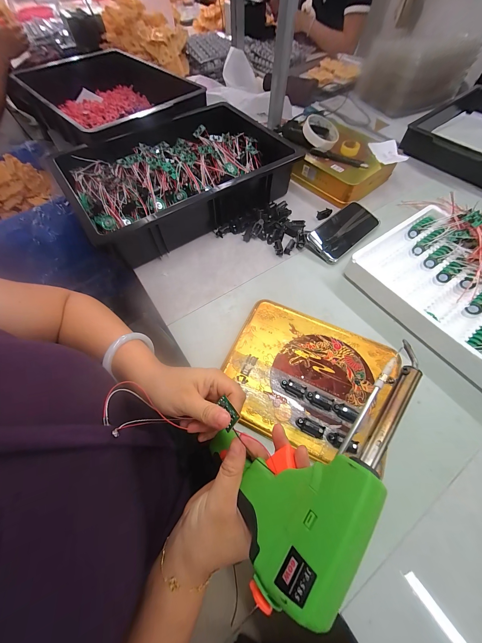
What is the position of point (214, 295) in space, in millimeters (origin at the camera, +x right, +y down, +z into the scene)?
(-48, -48, 415)

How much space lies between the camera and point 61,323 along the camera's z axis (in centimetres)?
26.4

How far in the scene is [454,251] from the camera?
0.410 m

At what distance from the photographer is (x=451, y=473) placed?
0.289 meters

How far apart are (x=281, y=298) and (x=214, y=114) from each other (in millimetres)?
522

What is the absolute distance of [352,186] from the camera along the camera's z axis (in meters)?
0.475

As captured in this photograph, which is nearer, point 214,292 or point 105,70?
point 214,292

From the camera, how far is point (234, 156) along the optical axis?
0.524m

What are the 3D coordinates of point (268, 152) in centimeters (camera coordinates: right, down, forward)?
(6.4, -38.8, 52.4)

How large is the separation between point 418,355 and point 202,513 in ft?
1.220

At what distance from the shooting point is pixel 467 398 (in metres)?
0.331

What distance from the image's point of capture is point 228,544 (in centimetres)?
16.8

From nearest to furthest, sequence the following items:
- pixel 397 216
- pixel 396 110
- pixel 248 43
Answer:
pixel 397 216
pixel 396 110
pixel 248 43

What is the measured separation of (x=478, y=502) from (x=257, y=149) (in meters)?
0.711

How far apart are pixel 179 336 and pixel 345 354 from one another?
0.264m

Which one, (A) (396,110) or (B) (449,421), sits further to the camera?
(A) (396,110)

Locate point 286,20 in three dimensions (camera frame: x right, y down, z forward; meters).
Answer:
(0.097, -0.644, 0.489)

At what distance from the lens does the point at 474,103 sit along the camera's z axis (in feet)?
2.322

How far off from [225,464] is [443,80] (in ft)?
3.728

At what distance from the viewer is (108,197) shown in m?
0.450

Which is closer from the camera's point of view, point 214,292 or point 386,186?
point 214,292

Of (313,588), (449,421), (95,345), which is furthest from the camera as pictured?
(449,421)

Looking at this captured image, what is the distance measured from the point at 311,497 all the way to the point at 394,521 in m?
0.216
